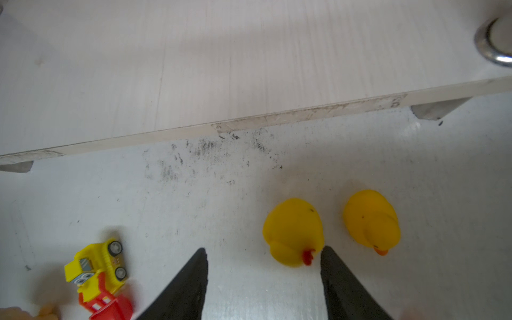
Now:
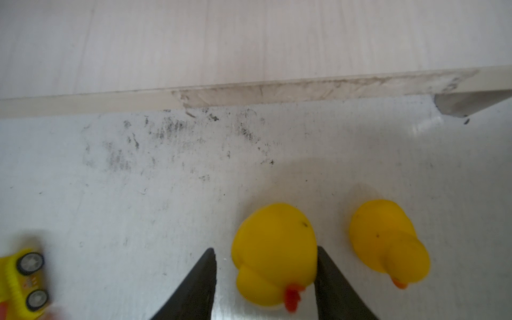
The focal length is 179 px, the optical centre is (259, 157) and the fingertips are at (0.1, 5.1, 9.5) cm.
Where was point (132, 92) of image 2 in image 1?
[187, 127]
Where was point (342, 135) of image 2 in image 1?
[335, 142]
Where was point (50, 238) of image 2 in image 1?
[125, 231]
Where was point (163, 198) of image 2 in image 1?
[201, 199]
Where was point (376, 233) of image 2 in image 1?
[361, 215]
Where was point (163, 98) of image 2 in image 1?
[205, 129]
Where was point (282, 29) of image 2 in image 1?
[276, 78]
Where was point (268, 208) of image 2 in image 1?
[285, 202]
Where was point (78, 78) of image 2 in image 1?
[156, 121]
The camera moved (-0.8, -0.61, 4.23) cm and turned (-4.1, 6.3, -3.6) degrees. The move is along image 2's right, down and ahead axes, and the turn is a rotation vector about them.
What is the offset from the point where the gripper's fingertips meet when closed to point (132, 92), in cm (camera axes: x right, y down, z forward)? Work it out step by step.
Same point in image 1: (187, 127)
Lens distortion: small
With the camera's turn undone = (187, 127) rotated by (4.1, -6.3, 3.6) degrees = (164, 106)
Disparity in x = 164 - 132 = 32 px
Pixels from centre = 164 - 259 = -95 px
Depth = (focal length × move right - pixels from centre × move ahead) / disparity = (179 × (-0.8) - (-95) × 4.23) / 32 = (-143.2 - (-401.85)) / 32 = 258.65 / 32 = 8.1 cm
Right of the camera ≈ -5.8 cm
Down from the camera ≈ -2.7 cm
Offset = (right, down, depth) - fingertips = (-5.8, -2.7, 8.1) - (0.1, 5.1, 9.5) = (-5.9, -7.8, -1.4) cm
If I closed now, would that point be between the fingertips? no
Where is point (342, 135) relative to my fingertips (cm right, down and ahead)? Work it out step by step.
Same point in image 1: (335, 142)
Lens distortion: small
With the camera's turn undone = (335, 142) rotated by (4.1, -6.3, 3.6) degrees = (314, 134)
Disparity in x = 314 - 342 = -28 px
Pixels from centre = 314 - 259 = 55 px
Depth = (focal length × move right - pixels from centre × move ahead) / disparity = (179 × (-0.8) - 55 × 4.23) / (-28) = (-143.2 - 232.65) / (-28) = -375.85 / (-28) = 13.4 cm
Right of the camera ≈ 6.1 cm
Down from the camera ≈ -1.5 cm
Offset = (right, down, depth) - fingertips = (6.1, -1.5, 13.4) - (0.1, 5.1, 9.5) = (6.0, -6.6, 3.9) cm
If I closed now, would that point be between the fingertips? no
